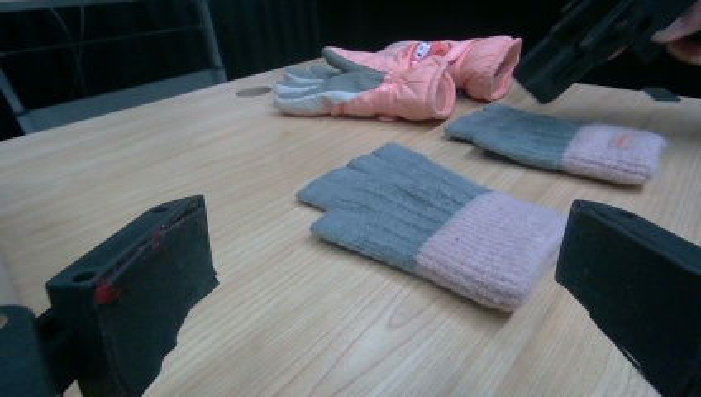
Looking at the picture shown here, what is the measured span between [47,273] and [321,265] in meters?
0.16

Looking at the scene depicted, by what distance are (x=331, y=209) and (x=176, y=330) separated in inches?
6.05

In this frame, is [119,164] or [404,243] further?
[119,164]

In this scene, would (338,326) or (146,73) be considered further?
(146,73)

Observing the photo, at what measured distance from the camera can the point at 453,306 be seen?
0.545 feet

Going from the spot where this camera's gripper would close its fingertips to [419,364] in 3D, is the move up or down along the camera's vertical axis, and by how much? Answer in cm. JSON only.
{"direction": "down", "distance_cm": 5.9}

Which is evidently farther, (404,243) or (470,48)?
(470,48)

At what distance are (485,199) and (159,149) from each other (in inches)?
11.89

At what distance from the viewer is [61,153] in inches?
13.95

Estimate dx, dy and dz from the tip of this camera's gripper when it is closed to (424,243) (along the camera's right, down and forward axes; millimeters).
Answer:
(28, 15, 69)

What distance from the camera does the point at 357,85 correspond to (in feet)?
1.20

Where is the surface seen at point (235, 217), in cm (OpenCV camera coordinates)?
(-7.7, 1.2, 23.9)

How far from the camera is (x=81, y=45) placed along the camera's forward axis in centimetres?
134.6

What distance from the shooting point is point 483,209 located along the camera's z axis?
0.20 meters

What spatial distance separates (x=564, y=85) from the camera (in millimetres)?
268

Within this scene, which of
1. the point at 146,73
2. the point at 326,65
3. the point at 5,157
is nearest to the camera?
the point at 5,157

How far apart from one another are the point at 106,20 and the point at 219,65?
43.6 centimetres

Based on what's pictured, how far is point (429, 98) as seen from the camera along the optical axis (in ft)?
1.08

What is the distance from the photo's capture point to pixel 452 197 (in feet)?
0.72

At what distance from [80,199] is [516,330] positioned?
30.8 centimetres

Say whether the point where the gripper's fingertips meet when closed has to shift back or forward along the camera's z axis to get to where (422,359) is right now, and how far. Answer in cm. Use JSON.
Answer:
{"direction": "forward", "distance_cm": 3.1}

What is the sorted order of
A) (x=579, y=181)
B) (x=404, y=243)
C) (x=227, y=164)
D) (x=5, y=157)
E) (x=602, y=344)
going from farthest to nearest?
(x=5, y=157) > (x=227, y=164) > (x=579, y=181) > (x=404, y=243) > (x=602, y=344)

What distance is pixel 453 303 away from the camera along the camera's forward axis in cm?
16.7

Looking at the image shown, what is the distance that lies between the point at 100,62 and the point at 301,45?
899mm

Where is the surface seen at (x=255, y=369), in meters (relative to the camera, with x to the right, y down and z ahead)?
(-0.039, 0.069, 0.145)

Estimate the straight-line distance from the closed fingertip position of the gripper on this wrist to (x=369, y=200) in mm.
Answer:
112

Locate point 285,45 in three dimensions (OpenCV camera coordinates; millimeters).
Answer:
(-329, -772, 1800)
